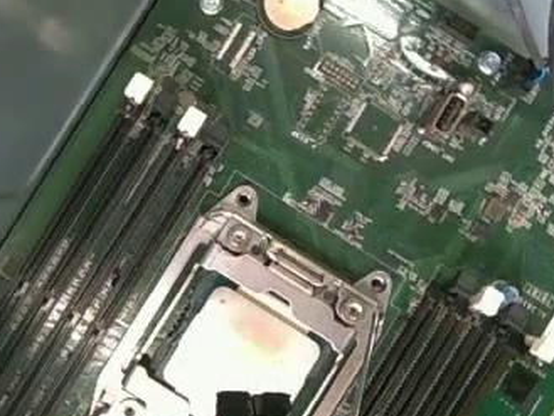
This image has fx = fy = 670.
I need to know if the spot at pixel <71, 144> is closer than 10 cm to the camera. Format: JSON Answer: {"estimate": false}
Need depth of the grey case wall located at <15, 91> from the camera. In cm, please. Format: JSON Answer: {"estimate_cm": 15.5}
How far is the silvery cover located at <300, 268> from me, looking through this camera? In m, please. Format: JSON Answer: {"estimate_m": 0.232}
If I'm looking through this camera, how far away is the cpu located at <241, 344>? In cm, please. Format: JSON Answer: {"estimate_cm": 22.9}
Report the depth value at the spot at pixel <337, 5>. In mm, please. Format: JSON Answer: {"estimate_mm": 236}
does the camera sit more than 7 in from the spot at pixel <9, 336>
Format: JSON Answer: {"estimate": true}
